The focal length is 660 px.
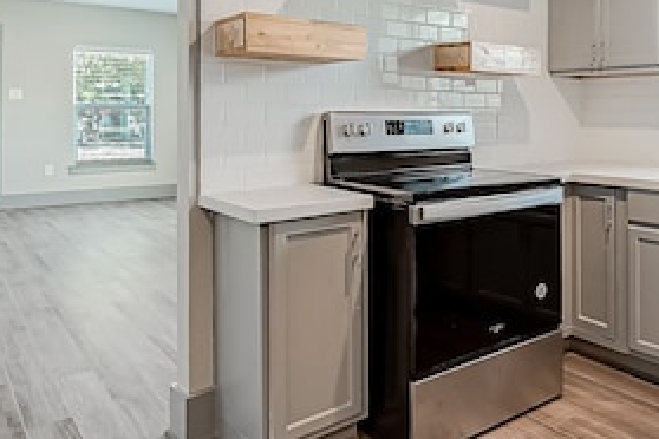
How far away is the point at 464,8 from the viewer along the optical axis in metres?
3.14

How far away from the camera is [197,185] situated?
257 centimetres

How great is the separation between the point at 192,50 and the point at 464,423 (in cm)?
169

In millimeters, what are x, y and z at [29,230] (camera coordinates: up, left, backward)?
(-16, 2739, -7184)

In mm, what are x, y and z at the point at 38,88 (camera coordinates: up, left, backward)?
(1586, 3218, -8354)

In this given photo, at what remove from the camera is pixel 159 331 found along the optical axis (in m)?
3.97

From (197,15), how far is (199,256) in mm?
879

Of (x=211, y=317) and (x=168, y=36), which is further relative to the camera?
(x=168, y=36)

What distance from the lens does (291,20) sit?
92.7 inches

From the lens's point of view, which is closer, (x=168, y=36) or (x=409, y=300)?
(x=409, y=300)

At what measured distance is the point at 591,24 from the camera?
3169 mm

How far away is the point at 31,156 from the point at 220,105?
258 inches

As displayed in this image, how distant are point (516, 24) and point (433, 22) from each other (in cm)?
59

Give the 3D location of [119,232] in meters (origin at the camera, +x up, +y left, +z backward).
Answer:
(-0.05, 1.87, -6.88)

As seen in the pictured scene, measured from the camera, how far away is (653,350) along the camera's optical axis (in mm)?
2742

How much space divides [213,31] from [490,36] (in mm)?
1479

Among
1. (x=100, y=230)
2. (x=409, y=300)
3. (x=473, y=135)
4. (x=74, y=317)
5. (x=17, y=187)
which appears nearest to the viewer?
(x=409, y=300)

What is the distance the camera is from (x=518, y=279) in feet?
8.70

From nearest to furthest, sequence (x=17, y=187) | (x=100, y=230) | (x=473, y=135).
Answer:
(x=473, y=135)
(x=100, y=230)
(x=17, y=187)

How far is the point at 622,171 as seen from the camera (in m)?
2.97

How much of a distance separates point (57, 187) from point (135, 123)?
1.16 meters

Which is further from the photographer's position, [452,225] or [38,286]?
[38,286]

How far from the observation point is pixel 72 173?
28.4 ft
